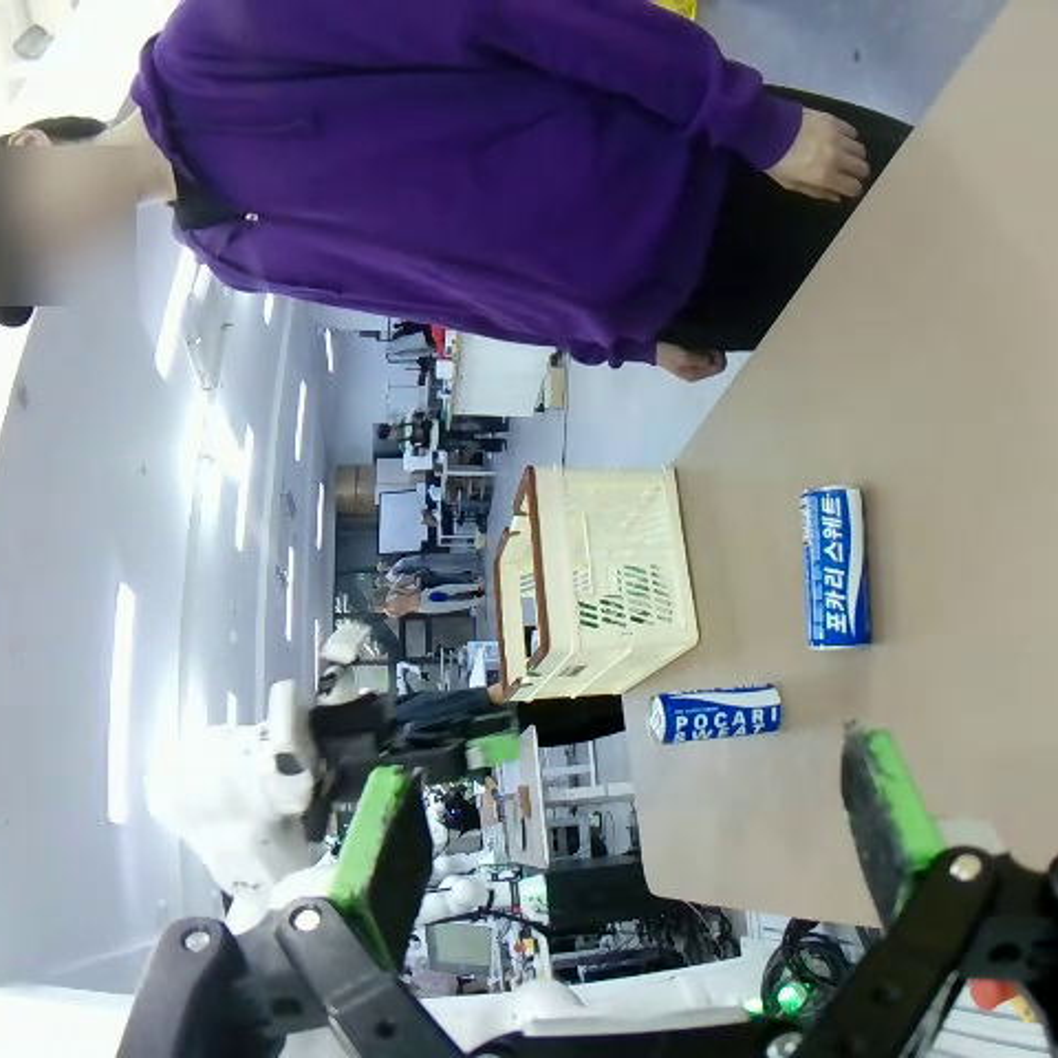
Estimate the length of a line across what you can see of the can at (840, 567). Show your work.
True span ~ 4.7 cm
Edge pixels: (806, 570), (868, 566)
Span in pixels = sqrt((868 - 806)**2 + (570 - 566)**2) = 62 px
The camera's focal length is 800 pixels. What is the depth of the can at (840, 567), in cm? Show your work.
Distance = focal length * true span / span in pixels = 800 * 4.7 / 62 = 60.6 cm
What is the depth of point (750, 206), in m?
0.72
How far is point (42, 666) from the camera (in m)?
2.29
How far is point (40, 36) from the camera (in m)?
2.11
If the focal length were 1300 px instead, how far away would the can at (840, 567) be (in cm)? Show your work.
Distance = focal length * true span / span in pixels = 1300 * 4.7 / 62 = 98.5 cm
